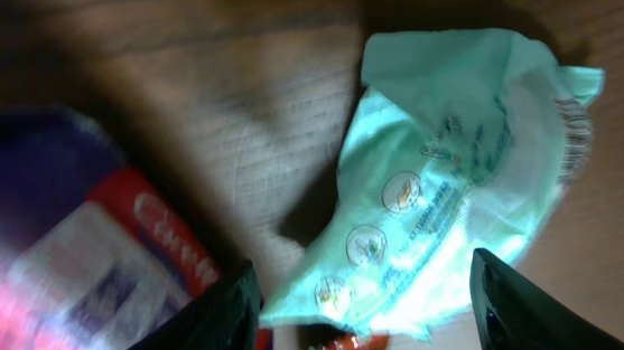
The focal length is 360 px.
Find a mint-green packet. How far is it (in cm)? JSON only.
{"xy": [466, 149], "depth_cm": 10.0}
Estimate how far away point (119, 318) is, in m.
0.091
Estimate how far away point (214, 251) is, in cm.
14.2
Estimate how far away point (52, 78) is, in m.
0.109
